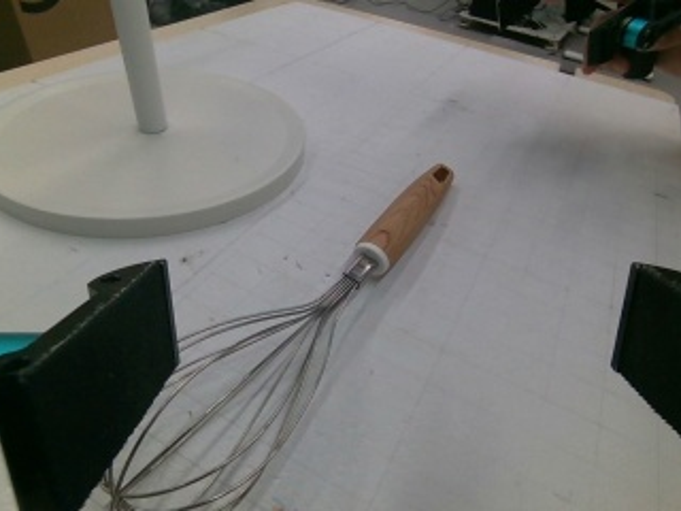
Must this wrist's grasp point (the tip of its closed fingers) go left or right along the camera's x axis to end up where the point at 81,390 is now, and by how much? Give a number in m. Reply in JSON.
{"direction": "left", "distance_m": 0.049}

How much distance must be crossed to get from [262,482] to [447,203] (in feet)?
0.693

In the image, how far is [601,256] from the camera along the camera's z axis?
28.4cm

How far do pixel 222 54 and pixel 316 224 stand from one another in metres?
0.284

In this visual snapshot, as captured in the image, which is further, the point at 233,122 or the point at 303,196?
the point at 233,122

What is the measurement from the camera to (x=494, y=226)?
0.294 meters

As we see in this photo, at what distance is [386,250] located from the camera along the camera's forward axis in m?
0.235

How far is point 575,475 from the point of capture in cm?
17.6

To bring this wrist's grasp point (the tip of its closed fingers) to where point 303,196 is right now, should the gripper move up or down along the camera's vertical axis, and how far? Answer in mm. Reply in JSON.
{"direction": "up", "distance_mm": 45}

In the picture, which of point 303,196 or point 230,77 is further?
point 230,77

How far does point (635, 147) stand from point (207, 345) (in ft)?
1.354

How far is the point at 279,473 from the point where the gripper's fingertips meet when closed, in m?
0.093

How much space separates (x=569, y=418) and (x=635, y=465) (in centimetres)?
2.8

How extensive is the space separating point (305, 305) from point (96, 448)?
0.520ft

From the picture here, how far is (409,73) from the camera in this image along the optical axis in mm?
485

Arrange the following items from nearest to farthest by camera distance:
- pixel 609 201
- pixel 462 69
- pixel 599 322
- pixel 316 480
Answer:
1. pixel 316 480
2. pixel 599 322
3. pixel 609 201
4. pixel 462 69

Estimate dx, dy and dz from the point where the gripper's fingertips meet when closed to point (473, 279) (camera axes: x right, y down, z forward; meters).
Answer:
(0.062, 0.006, 0.141)

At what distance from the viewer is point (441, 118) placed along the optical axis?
0.412m

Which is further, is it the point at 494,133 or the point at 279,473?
the point at 494,133

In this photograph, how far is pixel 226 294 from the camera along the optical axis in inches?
8.88

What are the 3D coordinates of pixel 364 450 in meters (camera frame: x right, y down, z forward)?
(0.009, 0.074, 0.174)

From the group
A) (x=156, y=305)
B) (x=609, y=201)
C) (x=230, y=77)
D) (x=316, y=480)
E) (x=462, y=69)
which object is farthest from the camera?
(x=462, y=69)

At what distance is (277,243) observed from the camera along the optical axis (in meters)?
0.259

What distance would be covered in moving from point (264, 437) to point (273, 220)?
134 mm

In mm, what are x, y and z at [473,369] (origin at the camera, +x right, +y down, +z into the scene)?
(60, 52, 208)

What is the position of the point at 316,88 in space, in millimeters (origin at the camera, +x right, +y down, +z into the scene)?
(-22, -155, 428)

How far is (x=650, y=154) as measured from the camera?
0.407 metres
